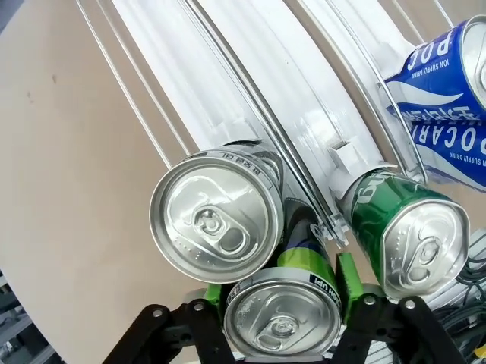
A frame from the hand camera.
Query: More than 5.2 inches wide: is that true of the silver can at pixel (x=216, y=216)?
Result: no
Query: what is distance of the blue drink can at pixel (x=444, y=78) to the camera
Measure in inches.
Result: 4.1
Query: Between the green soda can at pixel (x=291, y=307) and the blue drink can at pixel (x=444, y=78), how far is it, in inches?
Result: 5.2
